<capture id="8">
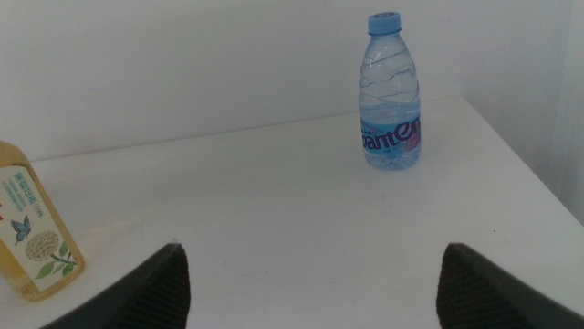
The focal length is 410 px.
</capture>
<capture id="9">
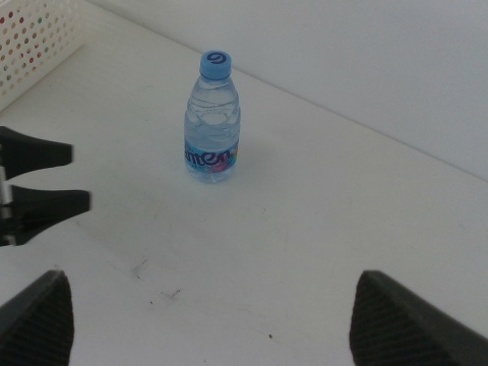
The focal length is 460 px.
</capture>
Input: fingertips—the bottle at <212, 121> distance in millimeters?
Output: approximately 386 millimeters
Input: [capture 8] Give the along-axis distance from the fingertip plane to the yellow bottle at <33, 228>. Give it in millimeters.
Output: approximately 214 millimeters
